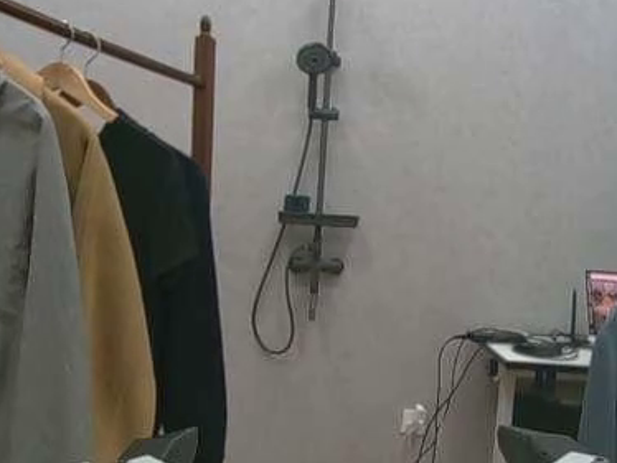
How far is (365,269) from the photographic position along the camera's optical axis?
228.6 centimetres

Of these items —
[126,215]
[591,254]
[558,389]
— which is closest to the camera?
[126,215]

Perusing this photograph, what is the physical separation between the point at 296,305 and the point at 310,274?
0.124 m

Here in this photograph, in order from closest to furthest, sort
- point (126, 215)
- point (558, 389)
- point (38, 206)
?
1. point (38, 206)
2. point (126, 215)
3. point (558, 389)

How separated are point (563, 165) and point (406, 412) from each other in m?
1.023

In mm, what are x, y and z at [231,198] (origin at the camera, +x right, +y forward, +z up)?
(-267, 2306, 111)

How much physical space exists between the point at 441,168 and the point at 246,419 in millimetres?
1128

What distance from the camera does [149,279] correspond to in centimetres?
105.6

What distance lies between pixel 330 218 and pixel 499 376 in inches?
29.54

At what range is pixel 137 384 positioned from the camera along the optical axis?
864mm

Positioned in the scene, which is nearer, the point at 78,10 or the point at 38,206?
the point at 38,206

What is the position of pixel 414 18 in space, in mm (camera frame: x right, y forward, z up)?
(363, 2272, 718)

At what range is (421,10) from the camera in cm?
227.1

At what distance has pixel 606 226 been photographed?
2245 millimetres

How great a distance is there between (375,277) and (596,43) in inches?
42.90

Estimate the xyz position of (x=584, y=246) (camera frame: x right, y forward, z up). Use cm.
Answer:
(96.3, 224.9, -5.4)

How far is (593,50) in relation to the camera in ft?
7.359

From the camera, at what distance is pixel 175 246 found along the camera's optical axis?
3.500ft

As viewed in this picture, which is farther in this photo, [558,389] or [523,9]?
[523,9]

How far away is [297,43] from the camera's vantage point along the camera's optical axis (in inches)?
90.21

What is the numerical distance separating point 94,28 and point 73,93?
1.331 meters

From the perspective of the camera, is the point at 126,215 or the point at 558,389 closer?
the point at 126,215

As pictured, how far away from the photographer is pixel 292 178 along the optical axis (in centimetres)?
229.5
